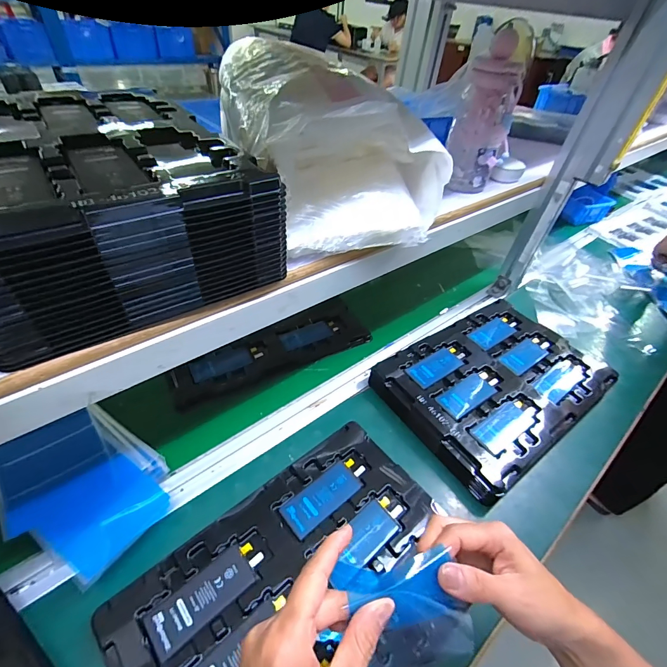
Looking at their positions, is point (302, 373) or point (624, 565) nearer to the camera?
point (302, 373)

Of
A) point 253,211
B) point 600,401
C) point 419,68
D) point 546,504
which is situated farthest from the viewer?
point 419,68

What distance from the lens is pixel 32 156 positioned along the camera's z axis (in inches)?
11.20

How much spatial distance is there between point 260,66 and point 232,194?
0.839ft

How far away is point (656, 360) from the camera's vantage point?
2.172 feet

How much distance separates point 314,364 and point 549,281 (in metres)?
0.57

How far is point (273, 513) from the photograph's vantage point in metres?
0.41

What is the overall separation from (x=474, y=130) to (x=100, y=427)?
0.62m

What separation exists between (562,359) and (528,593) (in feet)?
1.43

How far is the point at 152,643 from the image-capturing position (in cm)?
32.0

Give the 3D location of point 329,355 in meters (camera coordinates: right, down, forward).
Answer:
(-0.007, 0.036, 0.599)

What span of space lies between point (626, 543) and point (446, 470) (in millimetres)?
1077

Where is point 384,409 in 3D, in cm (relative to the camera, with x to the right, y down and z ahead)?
(7.6, 11.3, 53.8)

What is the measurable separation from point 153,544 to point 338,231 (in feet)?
1.26

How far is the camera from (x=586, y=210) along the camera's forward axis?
99.3 centimetres

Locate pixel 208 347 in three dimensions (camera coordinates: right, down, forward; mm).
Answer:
(-122, 14, 350)

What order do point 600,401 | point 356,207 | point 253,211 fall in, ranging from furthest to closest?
point 600,401, point 356,207, point 253,211

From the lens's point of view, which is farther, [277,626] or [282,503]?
[282,503]

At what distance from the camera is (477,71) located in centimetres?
48.3

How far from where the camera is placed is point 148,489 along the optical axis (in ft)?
1.28

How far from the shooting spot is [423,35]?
677 mm

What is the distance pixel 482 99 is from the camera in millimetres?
484

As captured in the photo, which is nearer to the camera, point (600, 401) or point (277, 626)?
point (277, 626)
